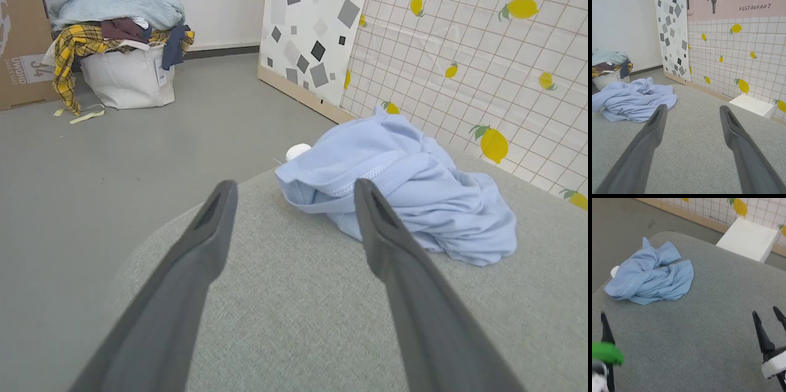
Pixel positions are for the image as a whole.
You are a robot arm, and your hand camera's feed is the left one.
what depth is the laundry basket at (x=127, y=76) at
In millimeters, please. about 1129 millimeters
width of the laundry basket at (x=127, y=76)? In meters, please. about 0.219 meters
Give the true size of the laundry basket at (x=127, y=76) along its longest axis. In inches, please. about 12.8 inches
